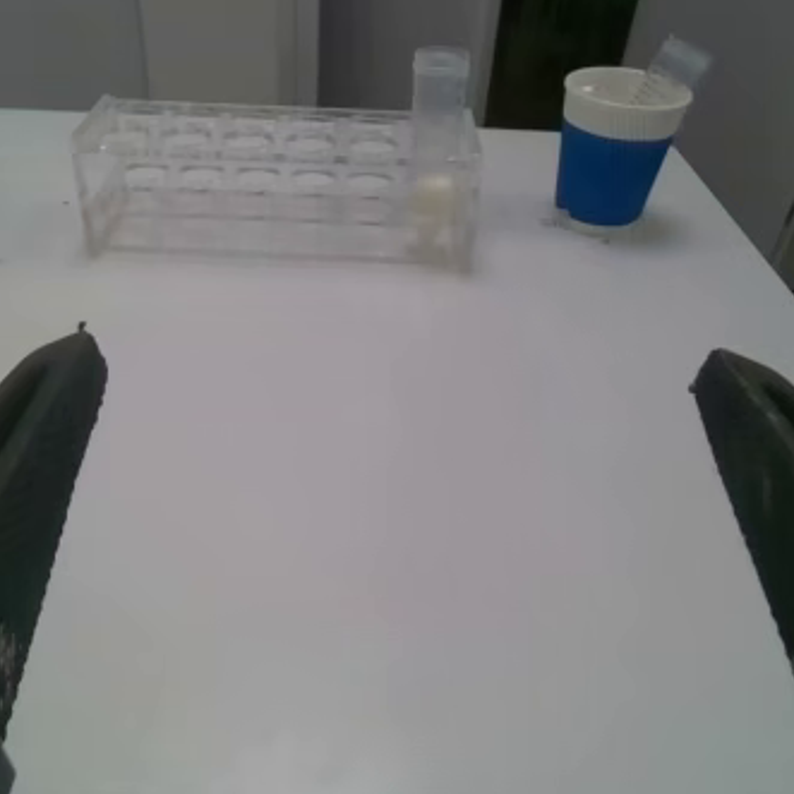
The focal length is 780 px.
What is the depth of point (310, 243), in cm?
48.0
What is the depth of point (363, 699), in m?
0.266
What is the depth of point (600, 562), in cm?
31.3
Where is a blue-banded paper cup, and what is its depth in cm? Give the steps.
Location: (620, 118)
Endpoints: (580, 223), (635, 69)
Size in pixels = √((635 - 580)² + (223 - 69)²) = 164 px
Real size ≈ 10.5 cm
Distance from the camera = focal length · real size / size in pixels = 780 · 10.5 / 164 = 49.9 cm
